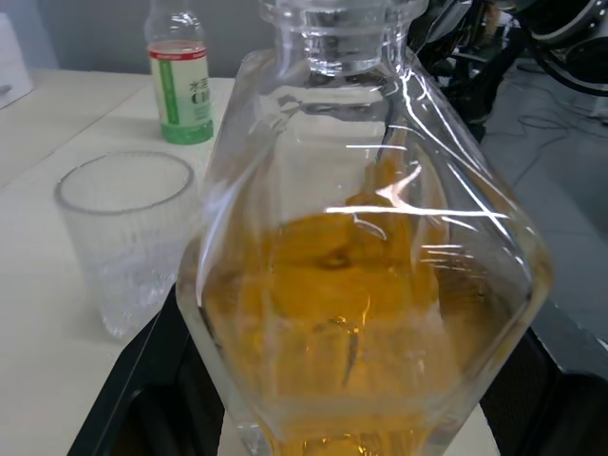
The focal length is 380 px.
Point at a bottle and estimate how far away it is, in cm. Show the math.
Location: (174, 28)
Edge pixels: (152, 75), (206, 66)
Apparent size = √((206 − 152)² + (75 − 66)²) = 55 px
True size ≈ 6.1 cm
Depth = focal length × true size / apparent size = 380 × 6.1 / 55 = 42.1 cm
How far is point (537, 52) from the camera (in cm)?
33.5
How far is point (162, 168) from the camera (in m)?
0.222
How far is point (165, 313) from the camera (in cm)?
7.1
